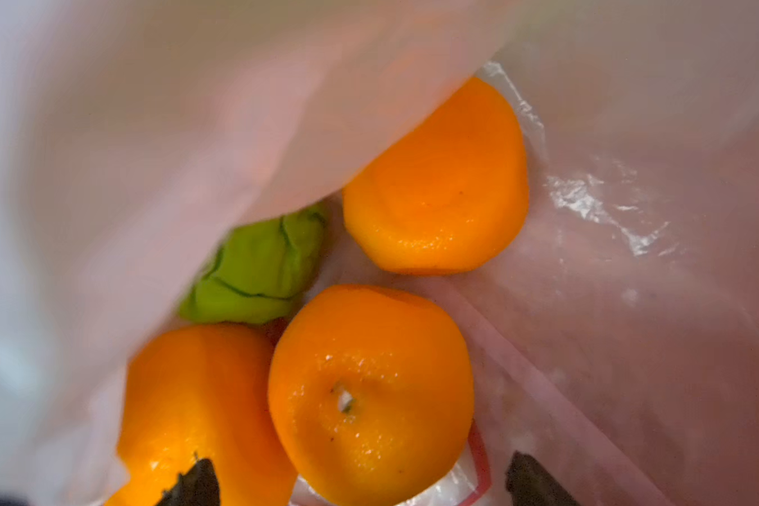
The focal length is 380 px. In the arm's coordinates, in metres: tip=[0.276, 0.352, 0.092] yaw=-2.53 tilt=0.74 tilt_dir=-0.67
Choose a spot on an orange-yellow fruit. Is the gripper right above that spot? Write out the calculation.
Orange-yellow fruit: at (372, 396)
Where the gripper would land: (378, 455)
Gap right in the picture: about -0.001 m
Gap up in the picture: about 0.016 m
Picture right, in the arm's axes = (cos(yaw), sin(yaw)) = (cos(-2.53), sin(-2.53)) = (-0.819, -0.574)
Picture up, in the arm's axes = (-sin(yaw), cos(yaw)) = (0.574, -0.819)
Move = gap right * picture right + gap up * picture up = -0.001 * (-0.819, -0.574) + 0.016 * (0.574, -0.819) = (0.010, -0.013) m
New position = tip + move = (0.276, 0.352) + (0.010, -0.013) = (0.286, 0.339) m
Distance to move = sqrt(0.010^2 + (-0.013)^2) = 0.016 m
Lined up (within 0.02 m)? 0.016 < 0.02, so yes
